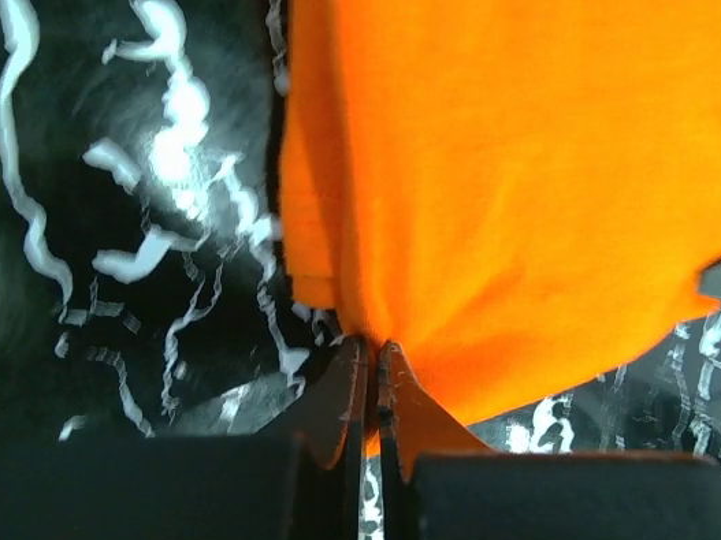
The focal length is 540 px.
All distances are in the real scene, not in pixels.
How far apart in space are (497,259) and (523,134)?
0.123 ft

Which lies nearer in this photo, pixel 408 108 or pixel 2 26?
pixel 2 26

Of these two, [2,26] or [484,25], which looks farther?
[484,25]

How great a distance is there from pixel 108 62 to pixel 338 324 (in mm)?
86

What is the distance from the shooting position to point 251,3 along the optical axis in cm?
12.0

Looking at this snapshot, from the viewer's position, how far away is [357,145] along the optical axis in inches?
5.18

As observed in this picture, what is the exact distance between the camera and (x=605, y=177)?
17.8cm

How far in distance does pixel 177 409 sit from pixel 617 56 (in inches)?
6.50

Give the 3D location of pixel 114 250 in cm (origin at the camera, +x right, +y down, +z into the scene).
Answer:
(-5.4, -0.4, 11.9)

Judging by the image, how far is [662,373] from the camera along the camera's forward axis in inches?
10.33

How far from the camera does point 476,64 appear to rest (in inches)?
5.59

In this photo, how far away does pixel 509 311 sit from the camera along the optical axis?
0.560 ft

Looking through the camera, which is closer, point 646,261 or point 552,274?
point 552,274

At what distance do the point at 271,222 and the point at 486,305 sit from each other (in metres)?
0.073

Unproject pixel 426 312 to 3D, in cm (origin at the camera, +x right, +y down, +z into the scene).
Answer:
(1.9, 1.2, 15.3)

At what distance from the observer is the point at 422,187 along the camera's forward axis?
0.143 metres

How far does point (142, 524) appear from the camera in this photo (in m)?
0.031

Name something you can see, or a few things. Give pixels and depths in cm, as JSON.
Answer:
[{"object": "orange t-shirt", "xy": [531, 162], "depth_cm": 16.0}]
